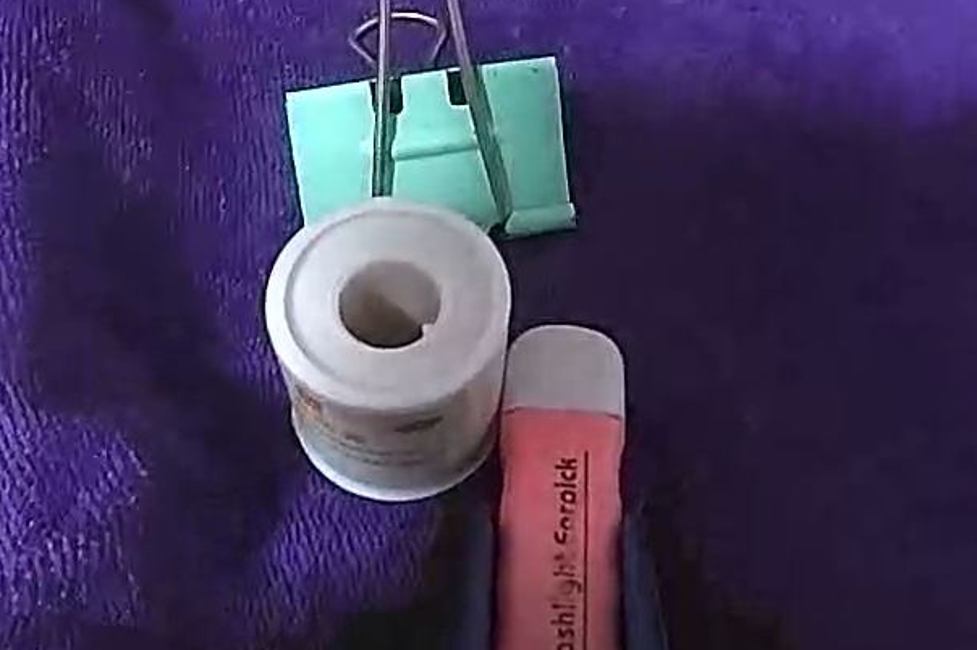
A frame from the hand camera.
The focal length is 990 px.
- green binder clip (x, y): (431,143)
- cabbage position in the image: cabbage not visible
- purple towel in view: Y
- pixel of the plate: plate not found
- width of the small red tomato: small red tomato not visible
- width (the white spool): 26 millimetres
